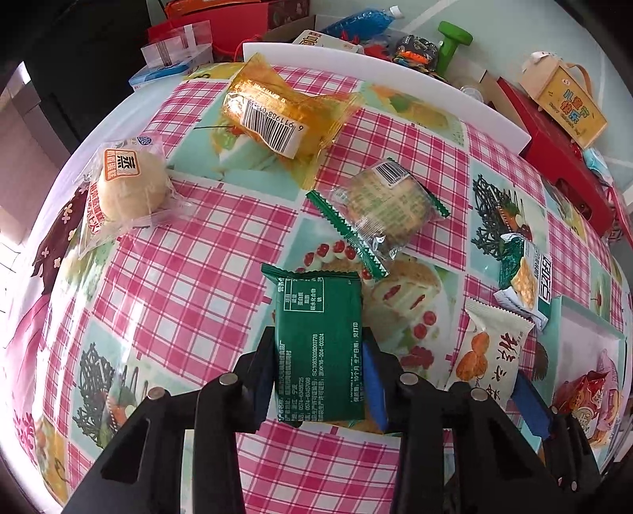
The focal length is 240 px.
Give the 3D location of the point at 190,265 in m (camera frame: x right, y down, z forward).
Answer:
(-0.078, -0.004, 0.138)

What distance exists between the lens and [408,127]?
18.2 centimetres

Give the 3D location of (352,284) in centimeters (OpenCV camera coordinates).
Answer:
(1.7, 0.6, 11.5)

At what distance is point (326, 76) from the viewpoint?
7.59 inches

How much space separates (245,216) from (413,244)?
0.11 metres

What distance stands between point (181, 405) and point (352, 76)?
0.33 meters

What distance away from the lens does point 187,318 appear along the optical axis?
12.8cm

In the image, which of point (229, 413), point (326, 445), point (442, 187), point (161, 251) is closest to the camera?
point (229, 413)

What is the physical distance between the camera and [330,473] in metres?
0.10

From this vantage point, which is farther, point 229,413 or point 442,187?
point 442,187

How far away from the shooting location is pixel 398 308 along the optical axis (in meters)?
0.14

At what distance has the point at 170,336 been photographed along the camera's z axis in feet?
0.41

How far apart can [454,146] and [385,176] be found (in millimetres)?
111

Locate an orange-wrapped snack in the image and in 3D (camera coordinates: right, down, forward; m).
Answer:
(277, 114), at (-0.023, -0.094, 0.123)

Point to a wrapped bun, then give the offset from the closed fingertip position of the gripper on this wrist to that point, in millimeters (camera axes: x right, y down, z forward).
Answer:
(131, 185), offset (-111, -87, -22)

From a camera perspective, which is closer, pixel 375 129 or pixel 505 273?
pixel 505 273

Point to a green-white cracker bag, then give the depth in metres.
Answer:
[522,276], 0.128 metres

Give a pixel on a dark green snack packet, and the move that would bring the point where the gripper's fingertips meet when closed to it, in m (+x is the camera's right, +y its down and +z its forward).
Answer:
(316, 301), offset (0.001, -0.022, -0.020)

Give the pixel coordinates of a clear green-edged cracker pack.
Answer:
(380,210)

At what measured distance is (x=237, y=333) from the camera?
128 mm

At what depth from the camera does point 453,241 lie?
16.0 centimetres

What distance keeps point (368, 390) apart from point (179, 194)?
17.5 centimetres
